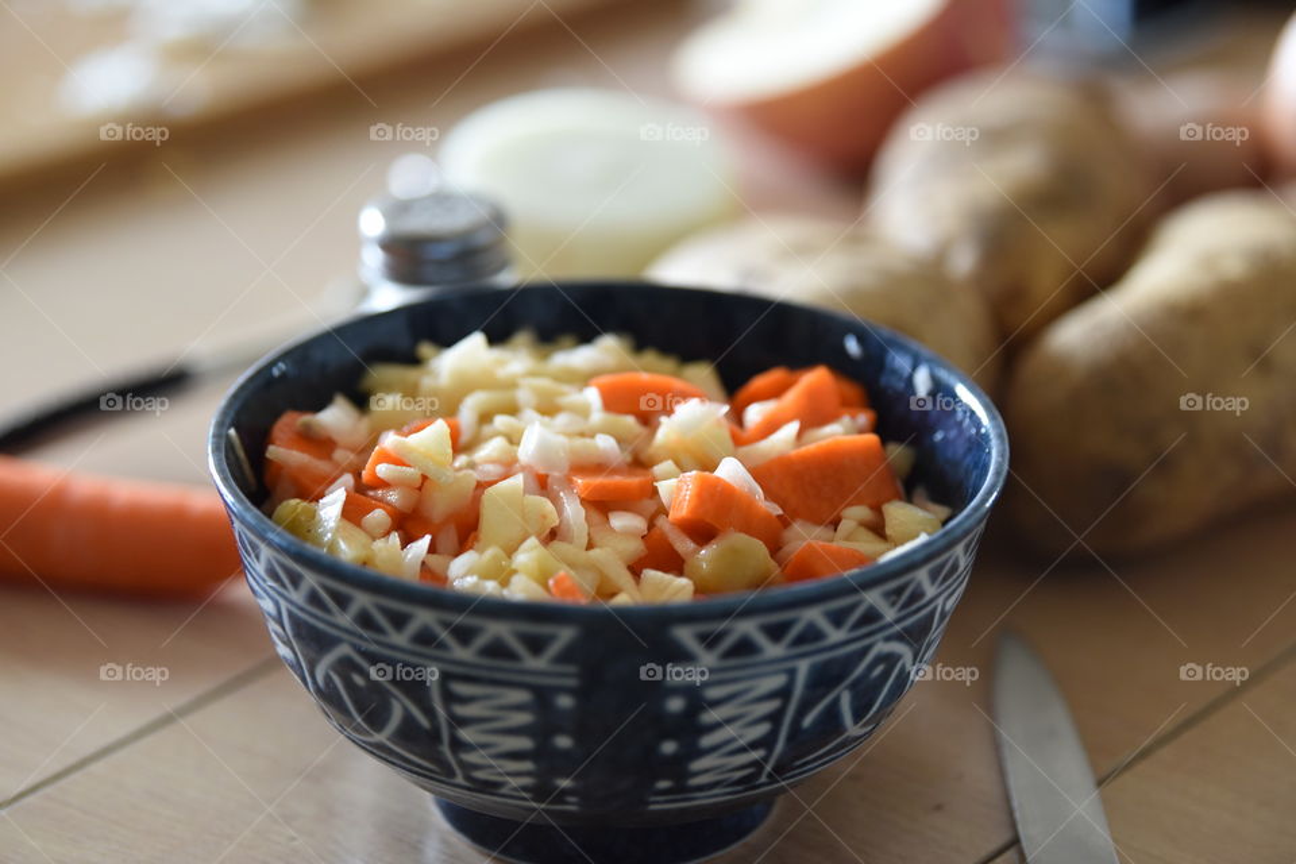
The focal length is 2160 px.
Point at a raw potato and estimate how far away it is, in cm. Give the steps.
Position in the image: (840, 281)
Opposite edges: (683, 240), (994, 327)
Size in the image = sqrt((994 - 683)**2 + (327 - 240)**2) = 323 px
Actual size ~ 8.0 cm
Distance = focal length * actual size / size in the image = 2160 * 8.0 / 323 = 53.5 cm
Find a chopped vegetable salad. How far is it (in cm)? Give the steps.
Position in the image: (594, 474)
Opposite edges: (270, 463), (945, 512)
Size in the image = sqrt((945 - 270)**2 + (512 - 463)**2) = 677 px
Actual size ~ 13.0 cm
Distance = focal length * actual size / size in the image = 2160 * 13.0 / 677 = 41.5 cm
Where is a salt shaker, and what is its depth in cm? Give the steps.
Position in the image: (429, 247)
Opposite edges: (361, 259), (504, 234)
Size in the image = sqrt((504 - 361)**2 + (259 - 234)**2) = 145 px
Actual size ~ 3.8 cm
Distance = focal length * actual size / size in the image = 2160 * 3.8 / 145 = 56.6 cm
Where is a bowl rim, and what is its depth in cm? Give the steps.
Position in the image: (554, 609)
Opposite edges: (213, 479), (996, 490)
Size in the image = sqrt((996 - 213)**2 + (490 - 479)**2) = 783 px
Actual size ~ 13.3 cm
Distance = focal length * actual size / size in the image = 2160 * 13.3 / 783 = 36.7 cm
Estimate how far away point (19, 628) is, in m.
0.478
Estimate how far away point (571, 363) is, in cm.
45.5
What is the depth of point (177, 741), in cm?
44.3
